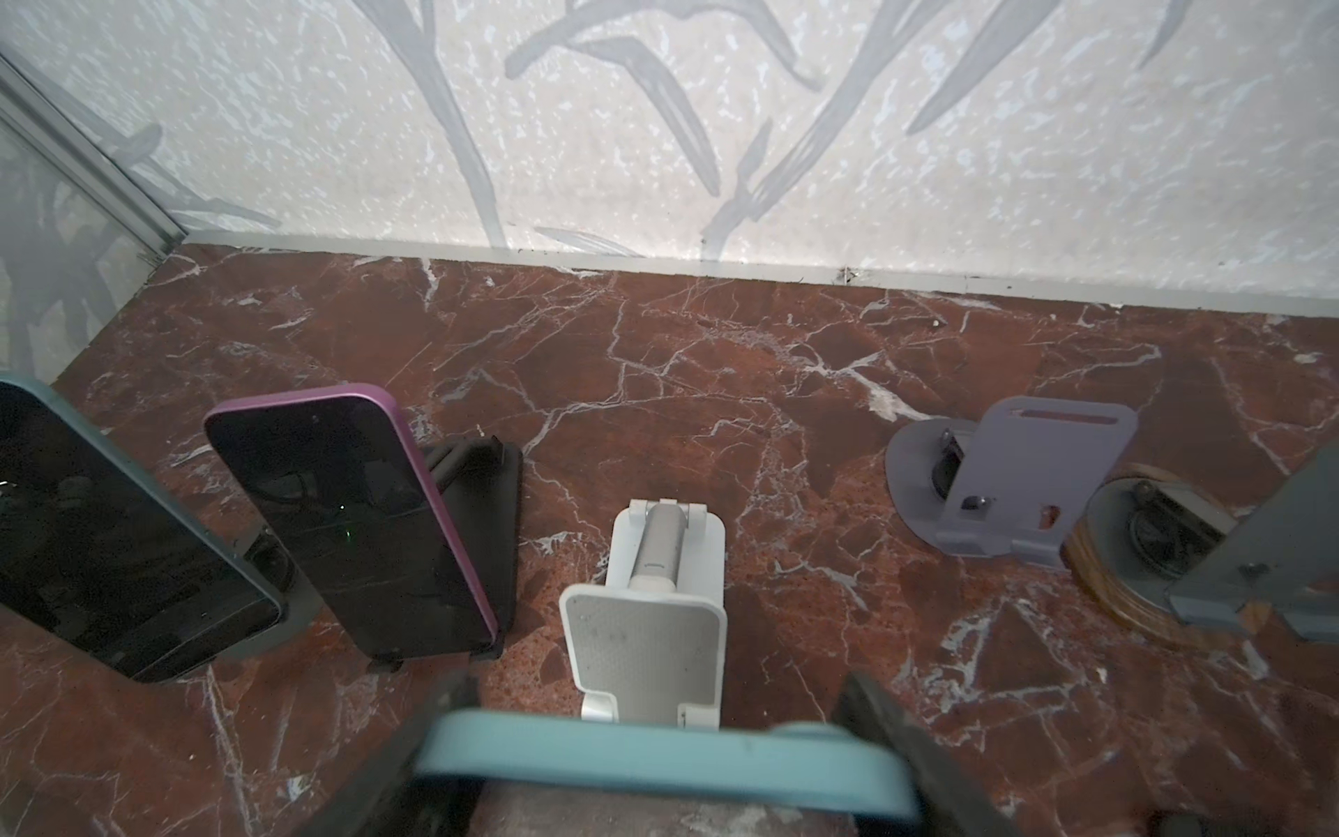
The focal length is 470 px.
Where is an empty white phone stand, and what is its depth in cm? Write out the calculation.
Location: (646, 637)
Edges: (558, 607), (727, 615)
Apparent size = sqrt((727 - 558)**2 + (615 - 607)**2) = 169 px
Real size ~ 6.5 cm
Distance = focal length * real size / apparent size = 470 * 6.5 / 169 = 18.1 cm
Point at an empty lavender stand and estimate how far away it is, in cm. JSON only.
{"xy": [1015, 478], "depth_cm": 22.1}
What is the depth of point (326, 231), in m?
0.490
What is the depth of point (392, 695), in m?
0.258
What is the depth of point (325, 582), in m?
0.215
